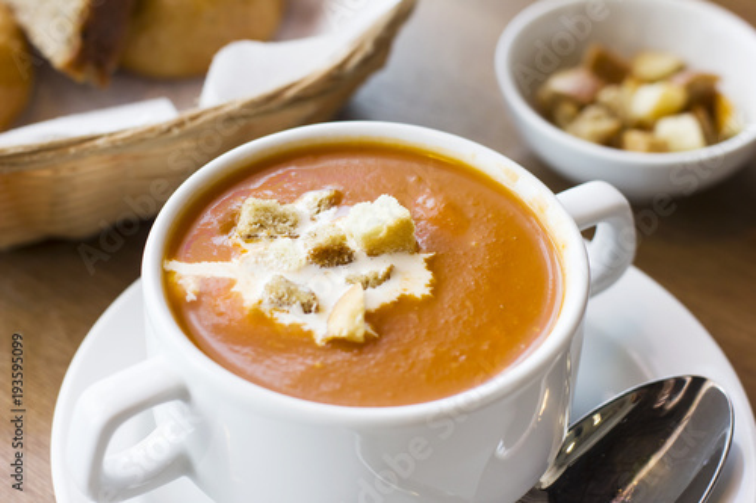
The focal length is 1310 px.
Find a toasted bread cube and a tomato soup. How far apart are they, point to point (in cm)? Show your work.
Toasted bread cube: pixel (381, 227), depth: about 32.0 cm
Tomato soup: pixel (405, 330), depth: about 30.9 cm
Gap in the image plane: about 2.5 cm
Depth gap = 32.0 - 30.9 = 1.1 cm
Total distance = sqrt(gap in the image plane^2 + depth gap^2) = sqrt(2.5^2 + 1.1^2) = 2.7 cm
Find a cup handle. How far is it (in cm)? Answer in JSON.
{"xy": [108, 422], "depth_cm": 28.9}
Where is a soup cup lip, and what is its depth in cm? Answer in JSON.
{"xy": [345, 411], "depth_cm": 28.5}
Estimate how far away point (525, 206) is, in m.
0.347
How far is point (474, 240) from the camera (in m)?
0.334
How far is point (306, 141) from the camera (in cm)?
36.0
